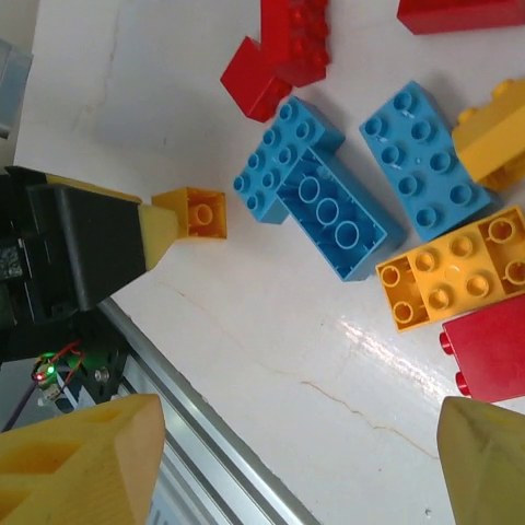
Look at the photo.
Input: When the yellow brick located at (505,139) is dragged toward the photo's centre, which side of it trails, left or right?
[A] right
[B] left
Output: [A]
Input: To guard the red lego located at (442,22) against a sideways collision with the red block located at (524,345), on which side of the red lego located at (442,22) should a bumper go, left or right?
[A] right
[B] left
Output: [A]
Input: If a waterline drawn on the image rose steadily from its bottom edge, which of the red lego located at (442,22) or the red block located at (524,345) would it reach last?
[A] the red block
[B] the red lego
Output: [B]
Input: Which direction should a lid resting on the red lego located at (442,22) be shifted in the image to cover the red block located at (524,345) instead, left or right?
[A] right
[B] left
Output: [A]
